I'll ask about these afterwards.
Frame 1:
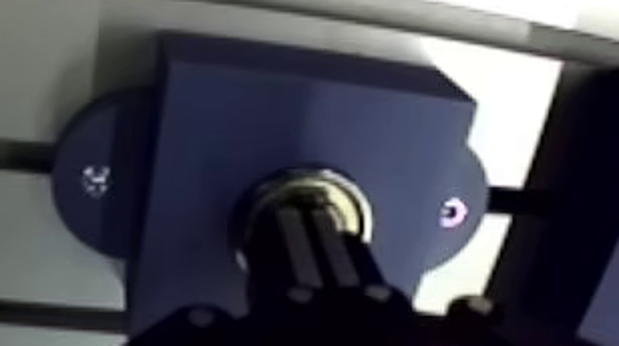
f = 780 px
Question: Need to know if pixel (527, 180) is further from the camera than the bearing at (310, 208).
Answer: yes

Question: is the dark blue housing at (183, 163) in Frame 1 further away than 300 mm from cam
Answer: no

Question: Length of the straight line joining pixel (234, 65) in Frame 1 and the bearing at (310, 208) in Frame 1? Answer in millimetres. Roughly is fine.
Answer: Estimated: 37 mm.

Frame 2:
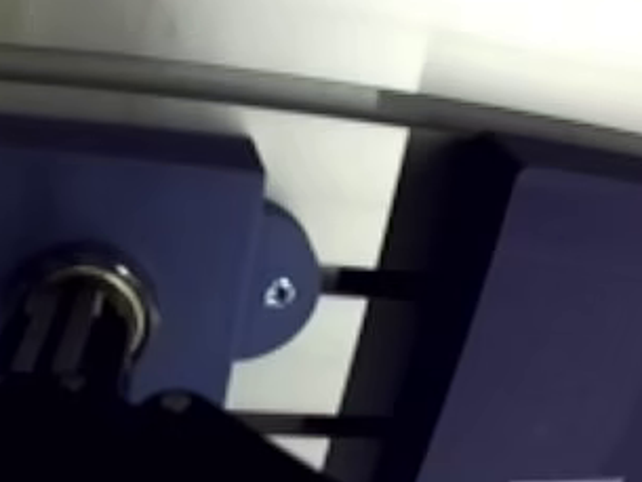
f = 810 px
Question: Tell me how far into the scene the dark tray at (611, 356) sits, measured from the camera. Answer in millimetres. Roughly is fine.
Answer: Its depth is about 247 mm.

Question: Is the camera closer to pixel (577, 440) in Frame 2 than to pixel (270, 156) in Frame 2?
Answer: no

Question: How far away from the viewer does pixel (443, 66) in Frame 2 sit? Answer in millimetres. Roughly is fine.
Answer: 200 mm, roughly.

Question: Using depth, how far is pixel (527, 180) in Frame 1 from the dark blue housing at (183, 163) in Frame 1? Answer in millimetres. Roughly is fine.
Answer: Looks like 112 mm.

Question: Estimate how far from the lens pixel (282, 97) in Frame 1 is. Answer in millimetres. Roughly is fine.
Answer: Around 169 mm.

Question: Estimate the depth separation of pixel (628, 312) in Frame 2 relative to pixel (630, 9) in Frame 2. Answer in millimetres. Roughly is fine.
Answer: Depth difference is 37 mm.

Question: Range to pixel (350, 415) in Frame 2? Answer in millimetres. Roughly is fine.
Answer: Looks like 249 mm.

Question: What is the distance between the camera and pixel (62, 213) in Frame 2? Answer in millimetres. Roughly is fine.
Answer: Roughly 171 mm from the viewpoint.

